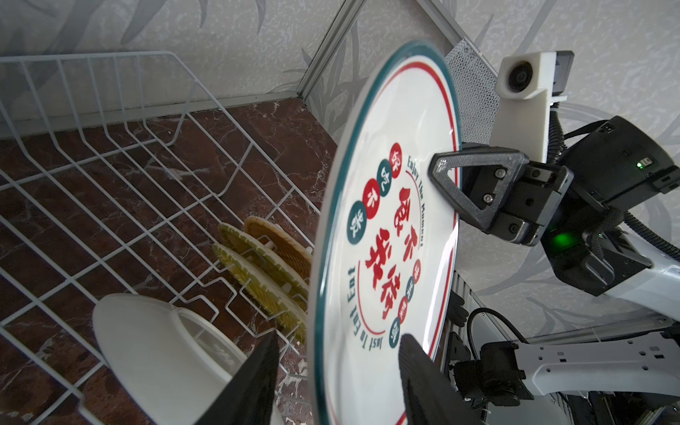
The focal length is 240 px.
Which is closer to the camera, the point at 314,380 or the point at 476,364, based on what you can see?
the point at 314,380

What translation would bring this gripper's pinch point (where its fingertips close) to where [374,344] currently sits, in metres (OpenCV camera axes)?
(0.019, 0.017, 0.033)

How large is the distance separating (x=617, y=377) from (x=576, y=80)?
0.51 m

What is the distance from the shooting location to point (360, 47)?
2.138 ft

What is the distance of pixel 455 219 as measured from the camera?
22.0 cm

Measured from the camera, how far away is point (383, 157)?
0.376 feet

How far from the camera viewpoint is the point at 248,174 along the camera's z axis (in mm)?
464

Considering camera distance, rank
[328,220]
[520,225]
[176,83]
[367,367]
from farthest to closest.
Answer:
[176,83], [520,225], [367,367], [328,220]

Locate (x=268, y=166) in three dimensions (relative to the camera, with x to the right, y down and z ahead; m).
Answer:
(-0.149, -0.088, 0.506)

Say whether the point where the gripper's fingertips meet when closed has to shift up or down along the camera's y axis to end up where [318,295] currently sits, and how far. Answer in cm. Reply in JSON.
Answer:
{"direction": "up", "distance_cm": 2.7}

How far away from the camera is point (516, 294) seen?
0.71 meters

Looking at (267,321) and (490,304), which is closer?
(267,321)

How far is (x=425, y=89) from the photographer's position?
12.9 centimetres

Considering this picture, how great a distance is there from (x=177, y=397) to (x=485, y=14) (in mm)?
744

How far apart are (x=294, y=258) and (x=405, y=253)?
0.435 feet

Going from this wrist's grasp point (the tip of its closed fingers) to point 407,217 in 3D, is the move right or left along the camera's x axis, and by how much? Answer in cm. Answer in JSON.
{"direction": "right", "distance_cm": 4.5}

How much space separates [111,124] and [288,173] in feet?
0.95

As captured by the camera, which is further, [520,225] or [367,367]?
[520,225]

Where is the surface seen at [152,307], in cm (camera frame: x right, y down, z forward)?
(-15.4, 7.4, 19.7)

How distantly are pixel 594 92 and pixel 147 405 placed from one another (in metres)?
0.79

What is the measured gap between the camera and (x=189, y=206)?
0.34 meters

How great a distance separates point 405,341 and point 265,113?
59.9 centimetres

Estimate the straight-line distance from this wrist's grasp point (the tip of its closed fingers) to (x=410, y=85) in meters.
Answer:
0.11

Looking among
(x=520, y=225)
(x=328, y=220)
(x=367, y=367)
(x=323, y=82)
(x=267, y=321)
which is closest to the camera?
(x=328, y=220)

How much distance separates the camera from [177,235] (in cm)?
33.6

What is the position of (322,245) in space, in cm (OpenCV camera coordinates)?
(-0.5, 1.0, 7.1)

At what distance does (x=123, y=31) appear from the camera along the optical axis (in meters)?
0.32
